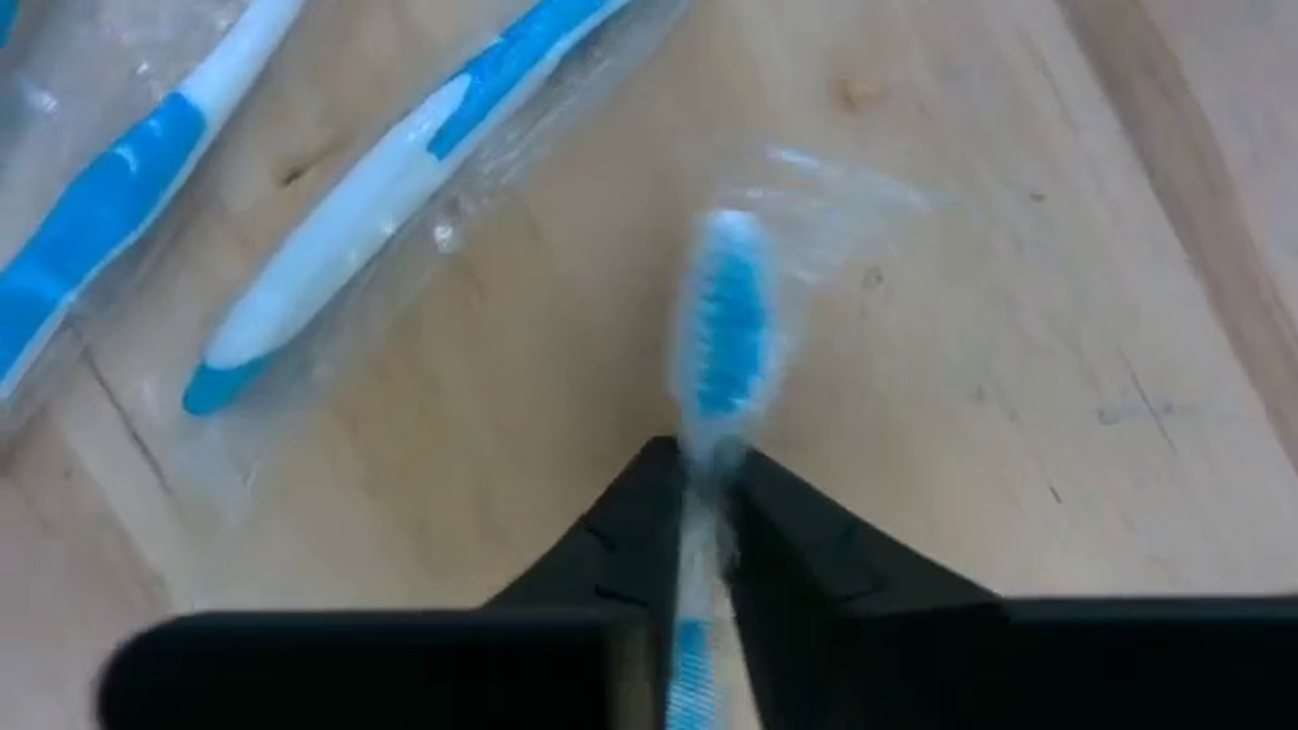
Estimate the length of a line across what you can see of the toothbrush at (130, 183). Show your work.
Physical span ≈ 1.1 cm
Edges: (97, 156), (160, 207)
Span in the image = √((160 − 97)² + (207 − 156)²) = 81 px
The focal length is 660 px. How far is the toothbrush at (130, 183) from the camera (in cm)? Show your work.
Distance = focal length × physical span / span in the image = 660 × 1.1 / 81 = 9.0 cm
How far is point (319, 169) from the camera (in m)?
0.101
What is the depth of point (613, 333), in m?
0.104
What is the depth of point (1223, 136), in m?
0.098
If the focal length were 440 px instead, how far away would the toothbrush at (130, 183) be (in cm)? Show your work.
Distance = focal length × physical span / span in the image = 440 × 1.1 / 81 = 6.0 cm
